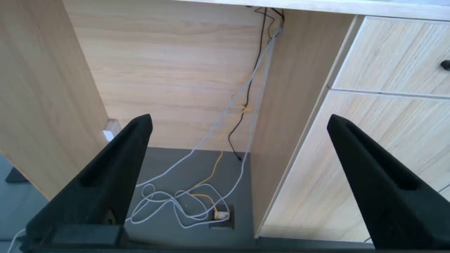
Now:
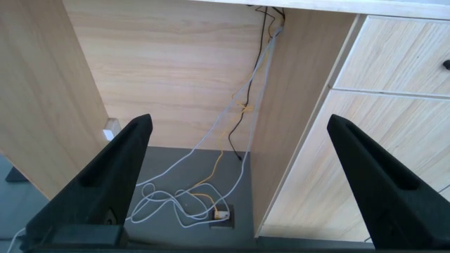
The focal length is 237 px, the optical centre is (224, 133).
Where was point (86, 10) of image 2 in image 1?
[86, 11]
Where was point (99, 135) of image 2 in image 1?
[99, 136]
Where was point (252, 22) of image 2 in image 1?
[252, 23]
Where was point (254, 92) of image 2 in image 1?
[253, 93]
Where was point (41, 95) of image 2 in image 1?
[42, 95]
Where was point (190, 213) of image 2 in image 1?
[190, 214]
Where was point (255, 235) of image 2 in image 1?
[255, 236]
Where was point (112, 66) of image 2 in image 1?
[112, 67]
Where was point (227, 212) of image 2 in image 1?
[227, 213]
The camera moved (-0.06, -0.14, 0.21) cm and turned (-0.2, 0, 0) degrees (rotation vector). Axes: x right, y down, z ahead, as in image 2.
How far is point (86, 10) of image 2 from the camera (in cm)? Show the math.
Same point in image 1: (86, 11)
Lens distortion: small
Corrected for the turn = (86, 11) rotated by (0.2, 0, 0) degrees = (86, 10)
Shift in x = 86 - 86 = 0 px, too small to triangulate
Depth by eye ≈ 80.2 cm
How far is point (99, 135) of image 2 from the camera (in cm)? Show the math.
Same point in image 1: (99, 136)
Lens distortion: small
Corrected for the turn = (99, 136) rotated by (0.2, 0, 0) degrees = (99, 135)
Shift in x = 99 - 99 = 0 px, too small to triangulate
Depth by eye ≈ 106.8 cm
